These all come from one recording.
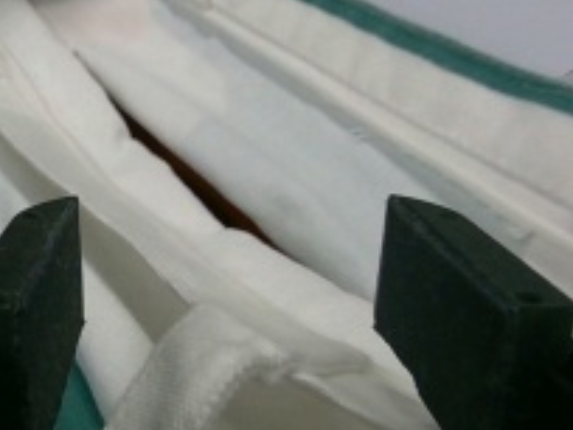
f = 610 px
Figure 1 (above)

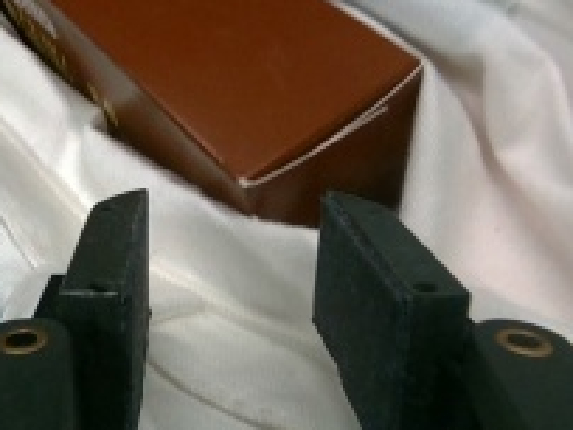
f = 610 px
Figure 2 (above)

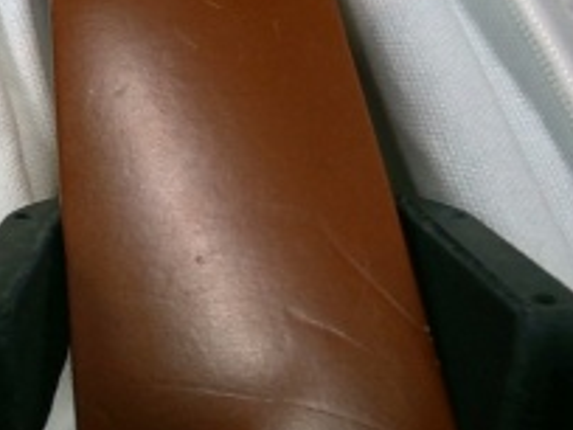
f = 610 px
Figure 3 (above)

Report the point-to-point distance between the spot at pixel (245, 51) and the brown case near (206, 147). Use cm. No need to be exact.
About 2 cm.

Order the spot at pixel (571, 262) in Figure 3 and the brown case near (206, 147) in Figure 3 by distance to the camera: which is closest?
The brown case near (206, 147) in Figure 3 sits closer.

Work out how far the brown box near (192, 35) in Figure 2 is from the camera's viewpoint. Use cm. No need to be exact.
About 15 cm.

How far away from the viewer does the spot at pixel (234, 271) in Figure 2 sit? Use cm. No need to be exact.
It's 13 cm away.

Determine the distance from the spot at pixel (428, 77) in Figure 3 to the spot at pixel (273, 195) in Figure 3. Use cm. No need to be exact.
Somewhere around 5 cm.

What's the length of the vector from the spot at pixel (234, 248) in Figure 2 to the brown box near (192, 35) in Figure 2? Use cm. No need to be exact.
Best guess: 6 cm.

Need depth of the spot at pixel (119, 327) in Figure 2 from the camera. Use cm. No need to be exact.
Somewhere near 7 cm.

